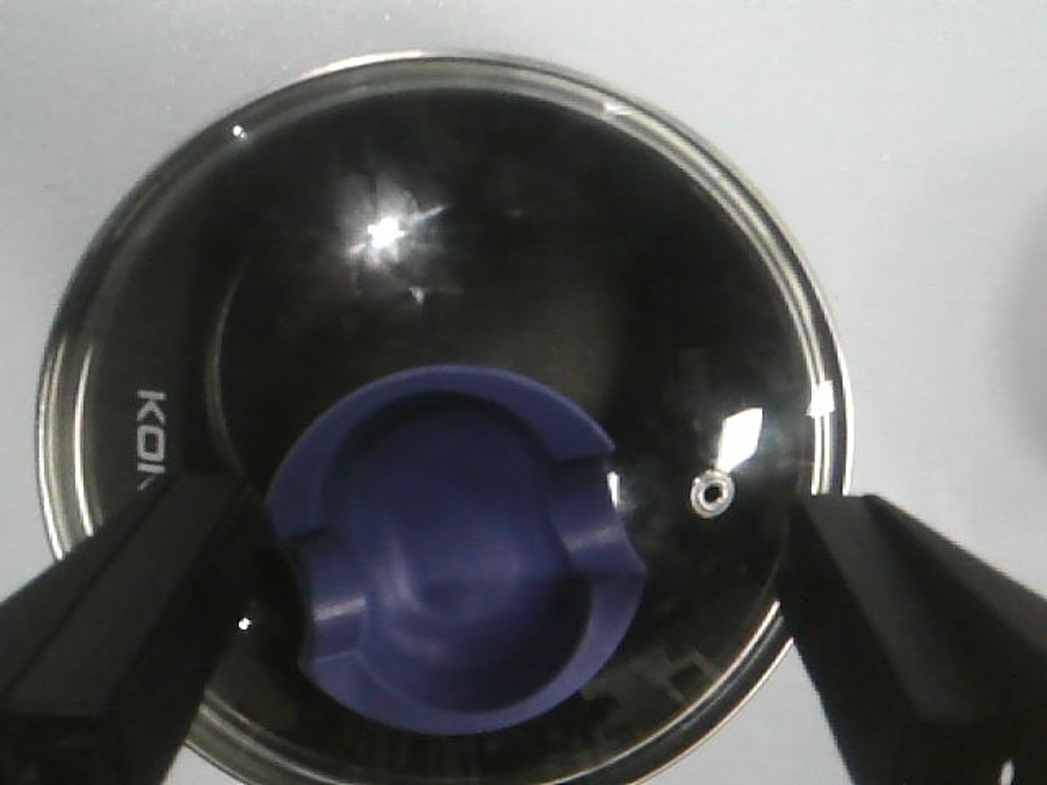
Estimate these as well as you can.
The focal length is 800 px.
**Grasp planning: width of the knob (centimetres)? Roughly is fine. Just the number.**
5

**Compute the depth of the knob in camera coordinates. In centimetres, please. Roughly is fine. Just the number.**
13

